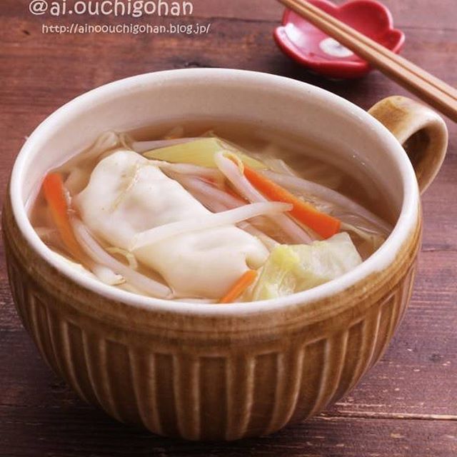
I'm curious how long the soup with vegetables at [207, 213] is.
A. 23 cm
B. 11 cm
C. 5 cm
D. 48 cm

B

What's the z-distance of the bowl rim at [223, 308] from the camera?
A. 37 cm
B. 76 cm
C. 9 cm
D. 18 cm

A

So how long's the shredded vegetable at [207, 222] in cm? Round it.

5 cm

Actual length of the bowl rim at [223, 308], please.
A. 38 cm
B. 21 cm
C. 11 cm

C

Please tell me the depth of the soup with vegetables at [207, 213] as seen from the camera.
A. 74 cm
B. 26 cm
C. 125 cm
D. 44 cm

D

I want to know how far the bowl rim at [223, 308] is from the soup with vegetables at [207, 213].
A. 7 cm
B. 12 cm

A

